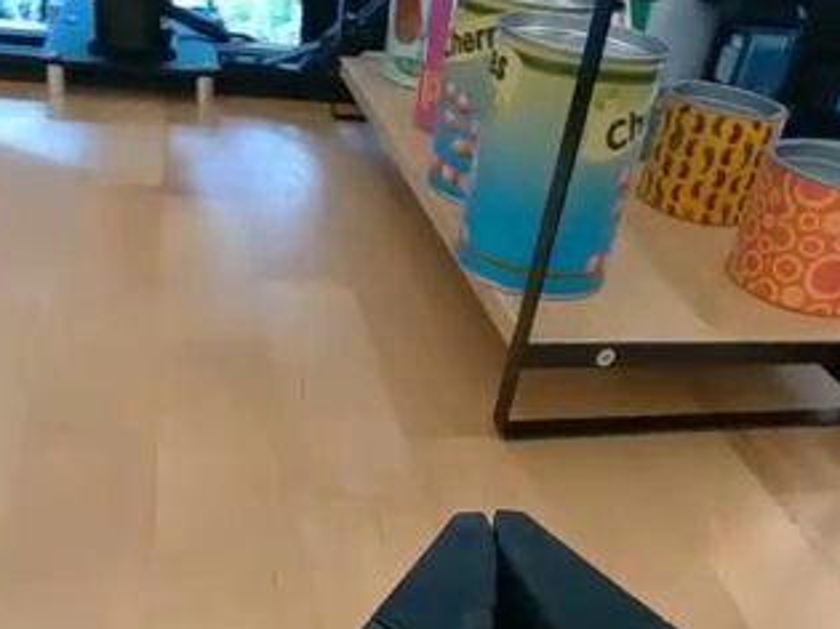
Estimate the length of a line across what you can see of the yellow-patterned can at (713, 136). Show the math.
Physical size: about 7.0 cm
Opposite edges: (686, 220), (729, 89)
Size in pixels = sqrt((729 - 686)^2 + (220 - 89)^2) = 138 px
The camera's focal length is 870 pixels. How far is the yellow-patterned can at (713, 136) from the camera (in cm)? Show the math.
Distance = focal length * physical size / size in pixels = 870 * 7.0 / 138 = 44.1 cm
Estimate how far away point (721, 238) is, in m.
0.447
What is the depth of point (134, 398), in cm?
33.8
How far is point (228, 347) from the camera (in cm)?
37.8
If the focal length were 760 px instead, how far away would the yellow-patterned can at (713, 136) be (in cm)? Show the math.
Distance = focal length * physical size / size in pixels = 760 * 7.0 / 138 = 38.6 cm
